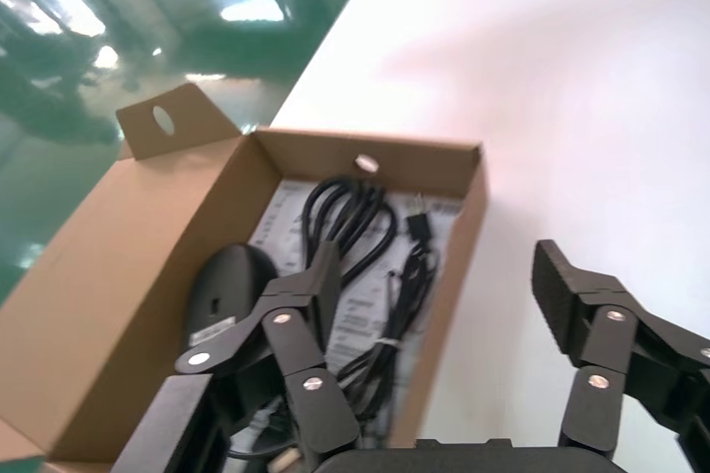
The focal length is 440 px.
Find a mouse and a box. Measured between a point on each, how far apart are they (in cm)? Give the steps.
Mouse: pixel (227, 283), depth ~ 27.8 cm
Box: pixel (102, 293), depth ~ 30.1 cm
Offset across the image ~ 9.8 cm
Depth offset = 30.1 - 27.8 = 2.3 cm
Distance = sqrt(offset across the image**2 + depth offset**2) = sqrt(9.8**2 + 2.3**2) = 10.1 cm
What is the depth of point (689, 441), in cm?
9.8
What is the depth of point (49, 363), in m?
0.280
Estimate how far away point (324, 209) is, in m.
0.327
